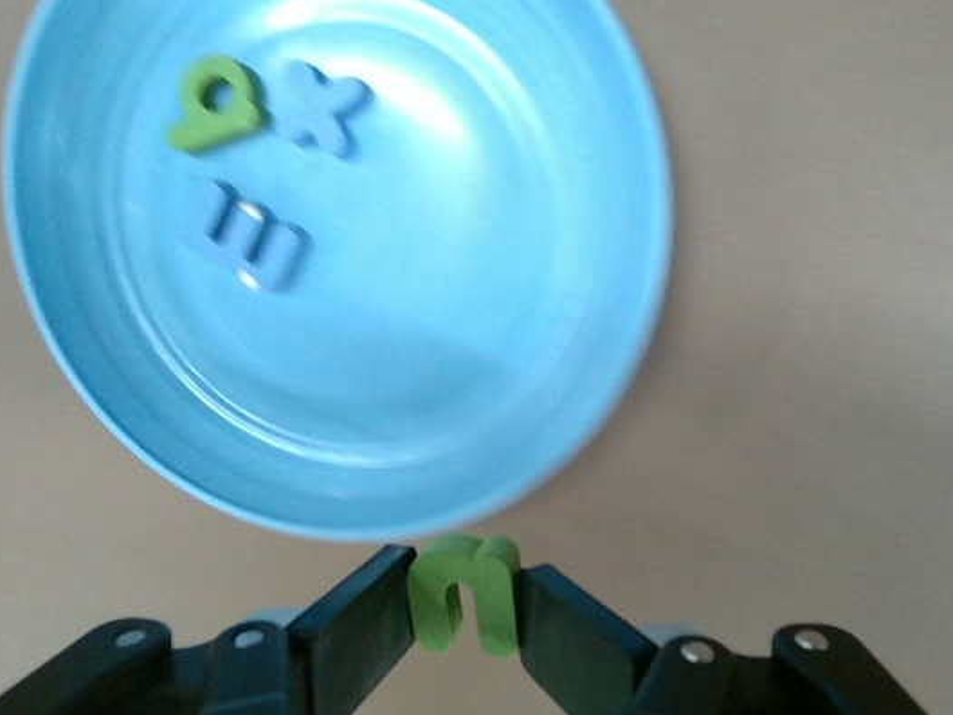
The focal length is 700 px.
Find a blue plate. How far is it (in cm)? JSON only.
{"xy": [355, 314], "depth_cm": 22.7}
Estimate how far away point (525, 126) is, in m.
0.207
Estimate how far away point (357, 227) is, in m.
0.221
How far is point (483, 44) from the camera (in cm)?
20.3
